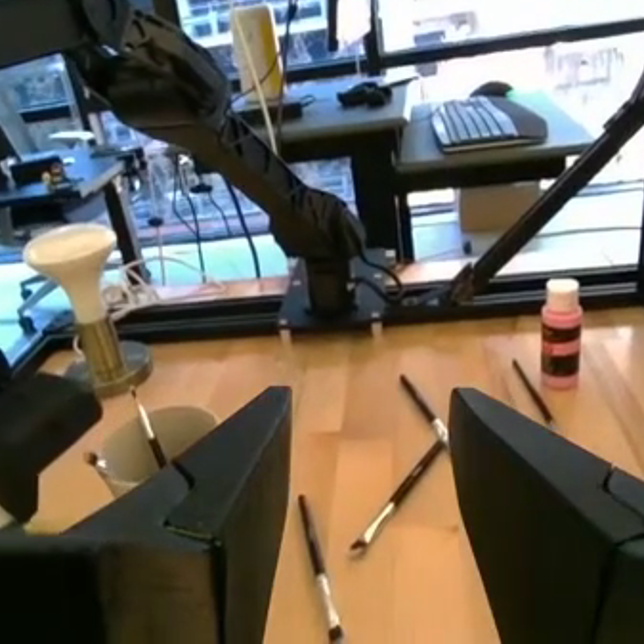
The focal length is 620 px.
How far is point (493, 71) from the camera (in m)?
3.434
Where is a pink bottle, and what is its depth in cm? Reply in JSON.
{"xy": [562, 310], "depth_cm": 53.8}
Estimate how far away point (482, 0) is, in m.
3.300
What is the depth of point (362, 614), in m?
0.392
